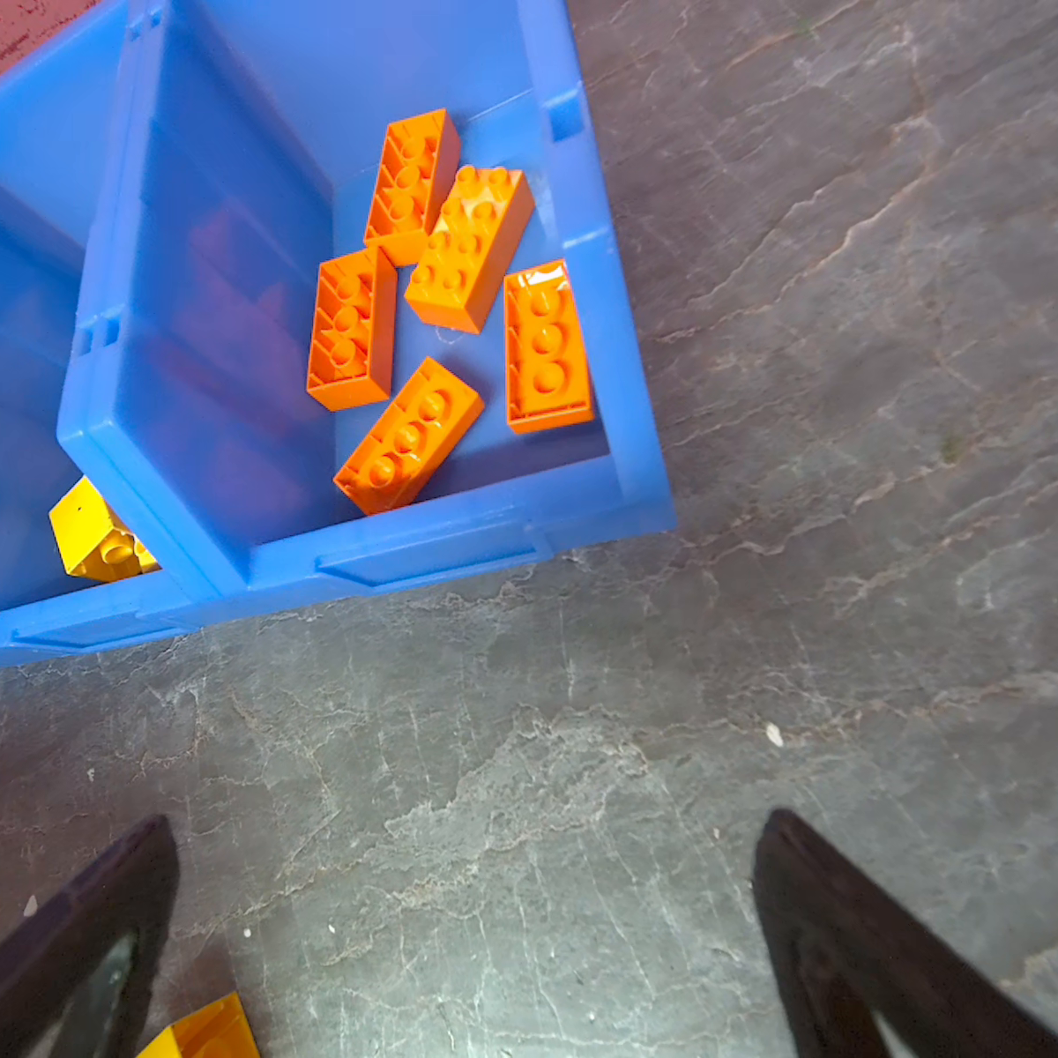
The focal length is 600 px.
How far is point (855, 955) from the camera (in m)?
0.07
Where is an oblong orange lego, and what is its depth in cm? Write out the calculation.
Pixel: (359, 277)
Edges: (347, 407), (357, 252)
Apparent size = √((357 − 347)² + (407 − 252)²) = 155 px
Physical size ≈ 7.0 cm
Depth = focal length × physical size ÷ apparent size = 600 × 7.0 ÷ 155 = 27.1 cm
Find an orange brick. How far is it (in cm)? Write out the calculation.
Pixel: (429, 416)
Edges: (359, 506), (458, 379)
Apparent size = √((458 − 359)² + (506 − 379)²) = 161 px
Physical size ≈ 6.4 cm
Depth = focal length × physical size ÷ apparent size = 600 × 6.4 ÷ 161 = 23.9 cm
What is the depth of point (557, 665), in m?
0.21
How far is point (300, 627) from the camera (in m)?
0.26
